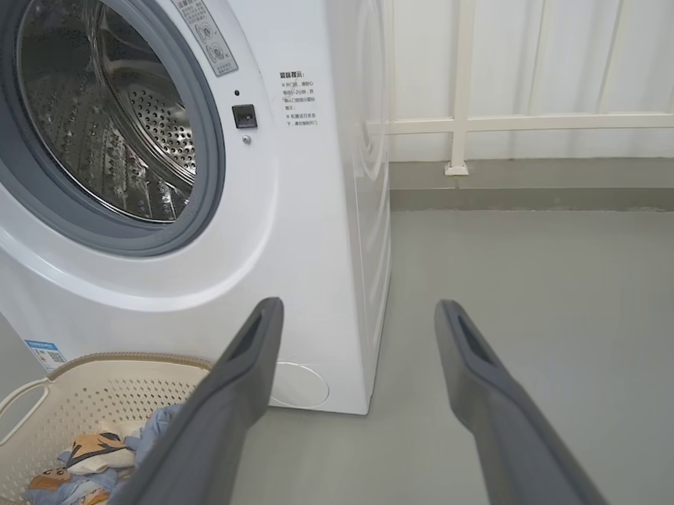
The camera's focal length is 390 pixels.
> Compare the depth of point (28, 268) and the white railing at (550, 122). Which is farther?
It would be the white railing at (550, 122).
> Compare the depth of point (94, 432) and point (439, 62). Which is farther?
It would be point (439, 62).
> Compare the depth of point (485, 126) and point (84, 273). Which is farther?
It would be point (485, 126).
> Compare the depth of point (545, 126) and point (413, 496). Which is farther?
It would be point (545, 126).
